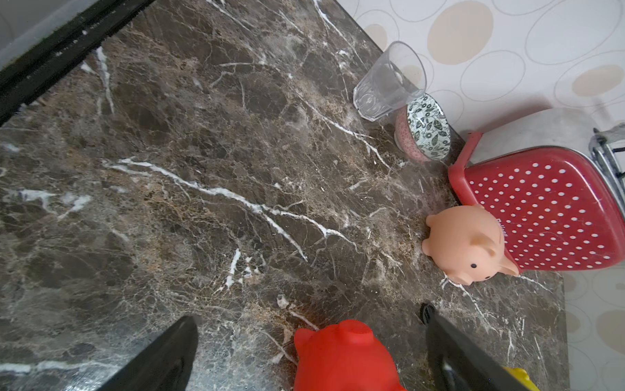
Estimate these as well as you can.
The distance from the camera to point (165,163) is 247mm.
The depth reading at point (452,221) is 377mm.
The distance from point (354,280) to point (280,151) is 200mm.
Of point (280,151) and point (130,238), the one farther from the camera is point (280,151).
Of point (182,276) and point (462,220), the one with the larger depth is point (462,220).
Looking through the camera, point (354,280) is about 332mm away.
